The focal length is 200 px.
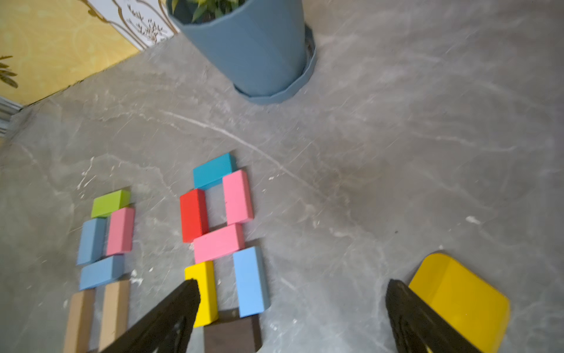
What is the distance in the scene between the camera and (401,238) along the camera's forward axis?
19.4 cm

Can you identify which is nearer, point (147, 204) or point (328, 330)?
point (328, 330)

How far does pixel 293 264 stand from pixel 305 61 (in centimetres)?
23.8

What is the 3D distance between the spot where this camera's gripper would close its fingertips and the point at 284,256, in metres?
0.131

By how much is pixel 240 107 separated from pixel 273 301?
0.812ft

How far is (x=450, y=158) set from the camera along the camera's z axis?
20.1 centimetres

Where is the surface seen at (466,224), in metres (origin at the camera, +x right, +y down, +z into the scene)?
(0.163, 0.040, 0.182)

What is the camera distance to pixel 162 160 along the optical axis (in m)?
0.321

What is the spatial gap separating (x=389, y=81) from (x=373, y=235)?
17.4 cm

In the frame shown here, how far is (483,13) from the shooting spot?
0.234 meters

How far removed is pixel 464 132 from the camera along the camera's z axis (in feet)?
0.671

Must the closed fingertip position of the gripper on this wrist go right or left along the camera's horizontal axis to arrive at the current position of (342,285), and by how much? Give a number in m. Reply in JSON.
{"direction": "right", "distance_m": 0.053}

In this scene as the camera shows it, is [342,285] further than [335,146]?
No

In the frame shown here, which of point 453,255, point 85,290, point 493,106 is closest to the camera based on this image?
point 453,255

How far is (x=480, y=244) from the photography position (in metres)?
0.176

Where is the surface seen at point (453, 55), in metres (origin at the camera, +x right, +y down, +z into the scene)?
(0.192, -0.132, 0.230)

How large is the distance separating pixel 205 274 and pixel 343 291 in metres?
0.154

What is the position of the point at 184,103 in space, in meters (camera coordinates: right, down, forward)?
(-0.179, -0.120, 0.345)

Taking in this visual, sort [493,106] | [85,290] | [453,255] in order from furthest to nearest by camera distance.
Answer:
[85,290] > [493,106] > [453,255]

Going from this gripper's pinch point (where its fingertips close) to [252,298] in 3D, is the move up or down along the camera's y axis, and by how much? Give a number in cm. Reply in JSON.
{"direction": "down", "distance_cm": 6.6}

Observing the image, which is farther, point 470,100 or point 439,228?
point 470,100

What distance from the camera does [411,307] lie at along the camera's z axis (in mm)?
76

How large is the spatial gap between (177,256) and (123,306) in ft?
0.304

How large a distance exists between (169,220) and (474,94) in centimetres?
40.1

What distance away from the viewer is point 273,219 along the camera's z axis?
9.36 inches

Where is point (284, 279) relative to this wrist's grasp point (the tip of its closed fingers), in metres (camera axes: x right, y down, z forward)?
(-0.004, 0.052, 0.120)

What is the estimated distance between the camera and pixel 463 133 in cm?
20.4
